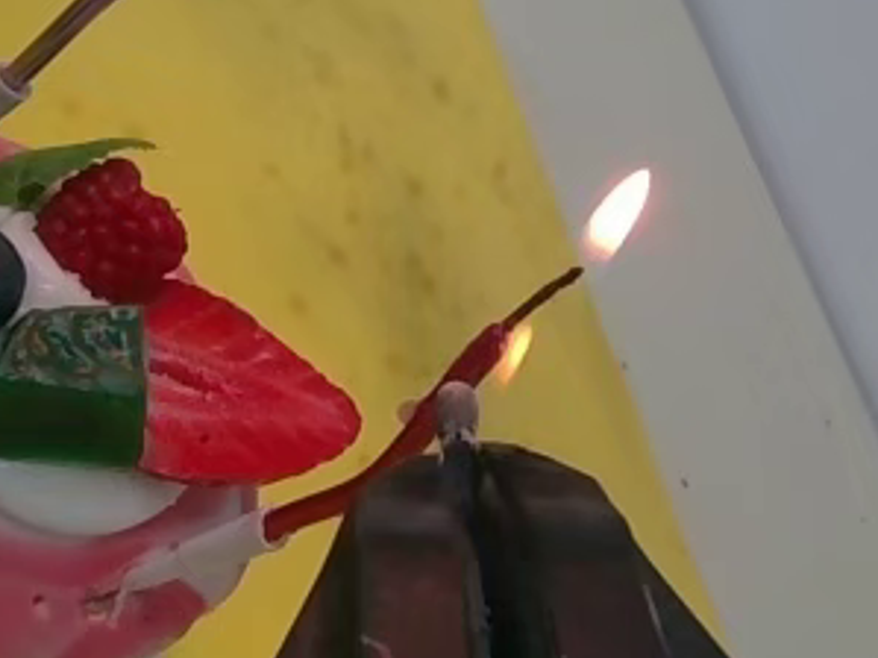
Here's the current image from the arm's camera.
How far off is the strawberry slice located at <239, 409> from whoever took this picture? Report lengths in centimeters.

14 centimeters.

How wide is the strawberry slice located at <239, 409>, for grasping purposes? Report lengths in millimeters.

Roughly 24 millimeters.

